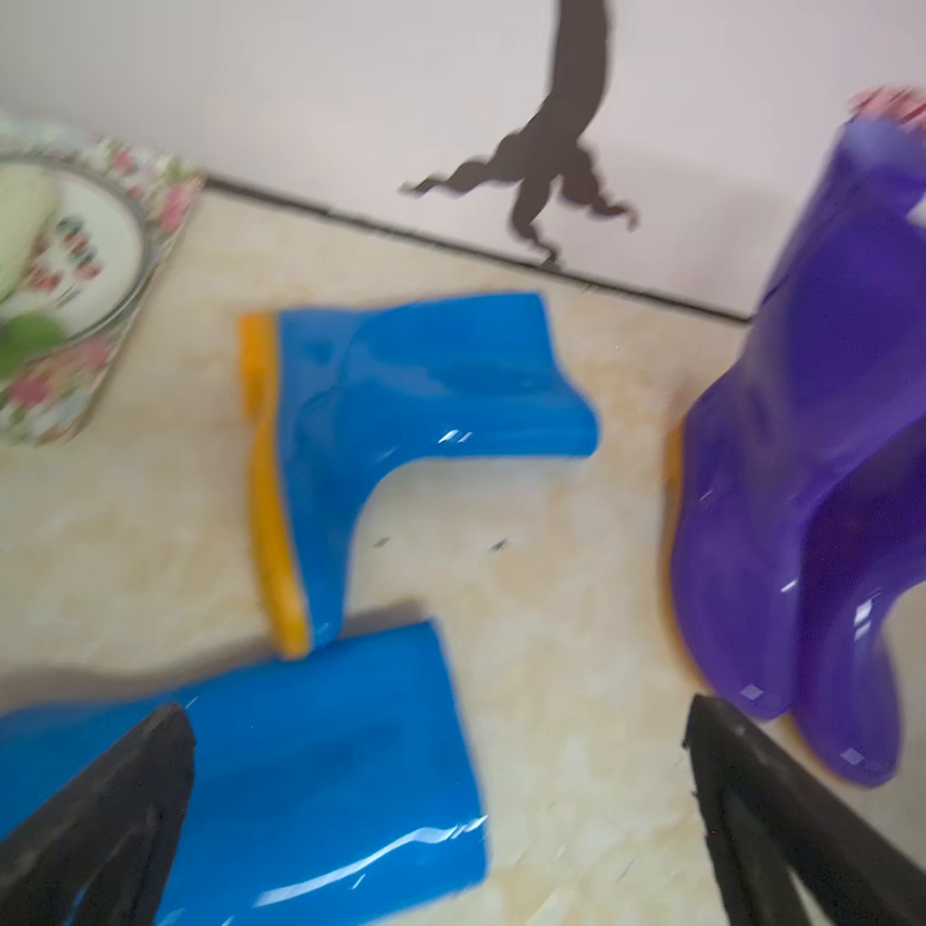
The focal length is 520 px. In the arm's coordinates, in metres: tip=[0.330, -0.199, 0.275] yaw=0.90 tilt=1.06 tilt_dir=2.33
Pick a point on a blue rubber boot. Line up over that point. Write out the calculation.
Blue rubber boot: pixel (373, 390)
Going straight down, the gripper lands at: (334, 780)
Gap right in the picture ≈ 0.005 m
Gap up in the picture ≈ 0.236 m
Picture right, in the arm's axes = (cos(yaw), sin(yaw)) = (cos(0.90), sin(0.90)) = (0.622, 0.783)
Picture up, in the arm's axes = (-sin(yaw), cos(yaw)) = (-0.783, 0.622)
Move = gap right × picture right + gap up × picture up = 0.005 × (0.622, 0.783) + 0.236 × (-0.783, 0.622) = (-0.182, 0.151) m
Target = tip + move = (0.330, -0.199) + (-0.182, 0.151) = (0.148, -0.048) m
Length of the move = √((-0.182)² + 0.151²) = 0.236 m
Lined up to begin with (within 0.02 m)? 0.236 ≥ 0.02, so no
